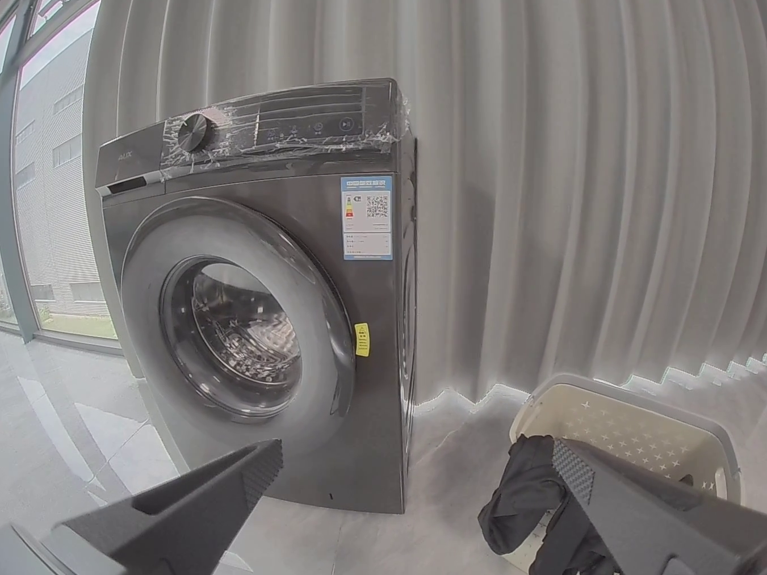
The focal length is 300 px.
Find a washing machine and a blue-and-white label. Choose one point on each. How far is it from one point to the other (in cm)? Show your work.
Washing machine: pixel (260, 219), depth ≈ 34.0 cm
Blue-and-white label: pixel (366, 195), depth ≈ 36.5 cm
Difference in the image plane ≈ 13.7 cm
Depth difference = 36.5 - 34.0 = 2.5 cm
Distance = sqrt(difference in the image plane^2 + depth difference^2) = sqrt(13.7^2 + 2.5^2) = 13.9 cm
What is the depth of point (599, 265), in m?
0.852
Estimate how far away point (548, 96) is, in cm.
70.5
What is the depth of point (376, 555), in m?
0.496
